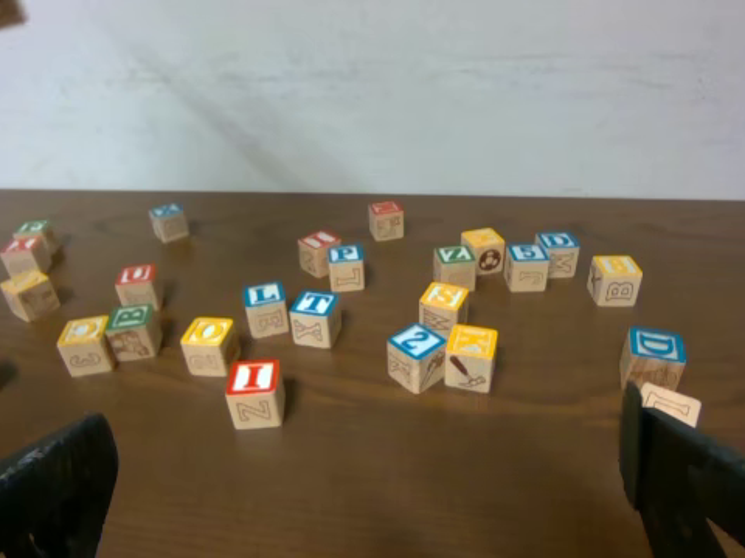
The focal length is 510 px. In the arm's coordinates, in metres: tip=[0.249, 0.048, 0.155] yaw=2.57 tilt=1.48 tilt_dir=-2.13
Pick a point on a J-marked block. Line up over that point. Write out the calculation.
J-marked block: pixel (211, 347)
Spot straight below the gripper: below the picture
Offset right in the picture ≈ -0.116 m
Offset up in the picture ≈ 0.207 m
Picture right, in the arm's axes = (cos(yaw), sin(yaw)) = (cos(2.57), sin(2.57)) = (-0.841, 0.541)
Picture up, in the arm's axes = (-sin(yaw), cos(yaw)) = (-0.541, -0.841)
Move = offset right × picture right + offset up × picture up = -0.116 × (-0.841, 0.541) + 0.207 × (-0.541, -0.841) = (-0.014, -0.237) m
Target = tip + move = (0.249, 0.048) + (-0.014, -0.237) = (0.235, -0.189) m
Length of the move = √((-0.014)² + (-0.237)²) = 0.237 m
Lined up before the move (within 0.02 m)? 0.237 ≥ 0.02, so no
